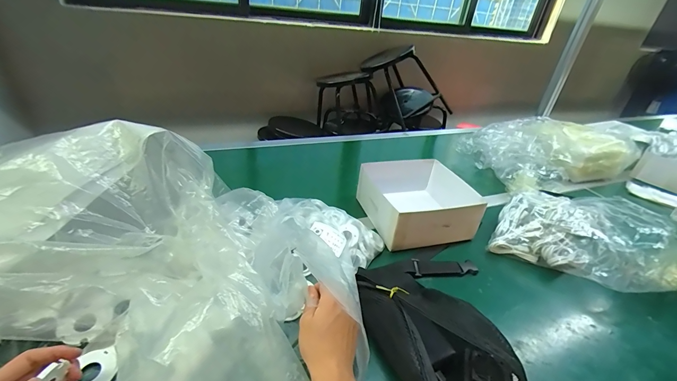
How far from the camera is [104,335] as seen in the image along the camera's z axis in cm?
38.9

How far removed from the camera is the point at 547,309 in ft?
1.754

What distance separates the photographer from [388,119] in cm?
207.3

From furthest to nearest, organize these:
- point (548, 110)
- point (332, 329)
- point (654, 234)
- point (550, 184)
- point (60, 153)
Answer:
point (548, 110) > point (550, 184) > point (654, 234) > point (60, 153) > point (332, 329)

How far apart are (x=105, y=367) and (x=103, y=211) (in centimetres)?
20.0

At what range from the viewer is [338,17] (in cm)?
186.4

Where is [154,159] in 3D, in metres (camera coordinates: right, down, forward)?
(-0.270, -0.045, 0.451)

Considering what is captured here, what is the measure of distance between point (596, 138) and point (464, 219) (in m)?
0.700

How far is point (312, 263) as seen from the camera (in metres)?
0.392

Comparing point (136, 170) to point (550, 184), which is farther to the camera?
point (550, 184)

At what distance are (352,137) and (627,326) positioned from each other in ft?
2.829

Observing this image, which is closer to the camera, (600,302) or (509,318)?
(509,318)

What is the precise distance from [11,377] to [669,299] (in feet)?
3.239

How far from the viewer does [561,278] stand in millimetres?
607

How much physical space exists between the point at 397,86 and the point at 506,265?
1.679 metres

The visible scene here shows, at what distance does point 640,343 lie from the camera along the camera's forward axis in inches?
19.48

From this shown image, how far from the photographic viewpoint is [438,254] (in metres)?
0.607

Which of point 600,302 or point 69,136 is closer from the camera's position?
point 69,136

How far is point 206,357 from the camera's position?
38.6 centimetres

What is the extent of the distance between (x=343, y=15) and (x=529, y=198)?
5.321 ft

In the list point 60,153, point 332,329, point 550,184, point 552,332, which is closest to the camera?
point 332,329

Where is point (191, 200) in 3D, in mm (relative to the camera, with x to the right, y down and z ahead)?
(-227, 16, 474)

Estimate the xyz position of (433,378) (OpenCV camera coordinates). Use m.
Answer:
(0.105, 0.209, 0.343)
